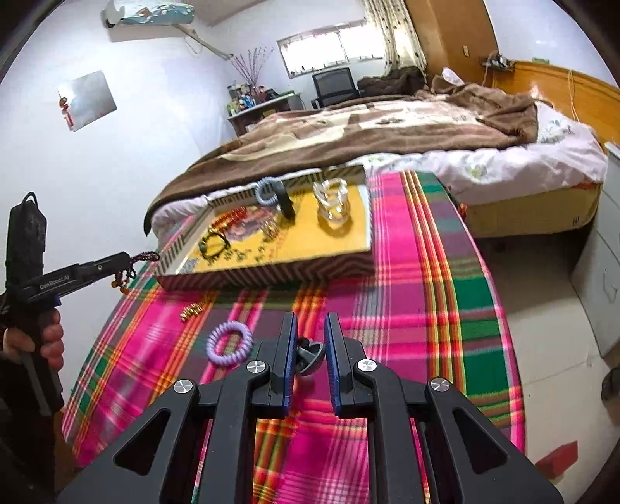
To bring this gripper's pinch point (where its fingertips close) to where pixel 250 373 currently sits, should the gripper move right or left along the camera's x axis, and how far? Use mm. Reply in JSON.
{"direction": "left", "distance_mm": 21}

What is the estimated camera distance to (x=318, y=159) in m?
0.684

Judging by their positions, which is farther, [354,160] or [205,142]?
[205,142]

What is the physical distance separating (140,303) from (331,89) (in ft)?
8.772

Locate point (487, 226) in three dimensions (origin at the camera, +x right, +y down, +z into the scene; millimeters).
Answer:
(504, -96, 529)

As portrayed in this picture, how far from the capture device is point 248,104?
7.154 ft

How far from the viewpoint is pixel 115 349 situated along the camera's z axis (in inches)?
10.39

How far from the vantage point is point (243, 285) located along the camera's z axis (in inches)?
11.16

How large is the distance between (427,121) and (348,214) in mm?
837

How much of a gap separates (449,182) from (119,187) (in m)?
1.699

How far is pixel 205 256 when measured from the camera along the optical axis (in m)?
0.359

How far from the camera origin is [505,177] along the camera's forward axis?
0.434 meters

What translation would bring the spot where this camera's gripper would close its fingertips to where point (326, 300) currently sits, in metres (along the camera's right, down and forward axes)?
(0.017, 0.003, 0.103)

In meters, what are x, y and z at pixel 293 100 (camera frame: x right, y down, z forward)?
(-0.159, -1.725, 2.170)

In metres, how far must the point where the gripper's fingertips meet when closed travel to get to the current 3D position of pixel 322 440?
0.092

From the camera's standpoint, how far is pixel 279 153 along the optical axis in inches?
33.94

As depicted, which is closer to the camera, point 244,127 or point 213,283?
point 213,283

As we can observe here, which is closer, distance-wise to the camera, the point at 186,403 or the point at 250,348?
the point at 186,403

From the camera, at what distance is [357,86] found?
1911 millimetres

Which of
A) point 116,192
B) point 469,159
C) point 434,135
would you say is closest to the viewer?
point 469,159

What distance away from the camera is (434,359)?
0.503 ft

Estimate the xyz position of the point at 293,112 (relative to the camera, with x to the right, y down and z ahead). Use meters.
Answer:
(-0.121, -1.186, 1.654)

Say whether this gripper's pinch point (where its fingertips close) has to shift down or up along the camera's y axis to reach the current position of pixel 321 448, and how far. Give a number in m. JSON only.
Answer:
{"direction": "down", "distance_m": 0.096}

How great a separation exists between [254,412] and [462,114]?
1369 mm

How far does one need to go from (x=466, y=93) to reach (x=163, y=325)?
1789 mm

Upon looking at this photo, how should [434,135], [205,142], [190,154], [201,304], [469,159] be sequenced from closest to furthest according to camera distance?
[201,304] → [469,159] → [434,135] → [190,154] → [205,142]

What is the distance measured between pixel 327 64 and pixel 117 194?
246.3 cm
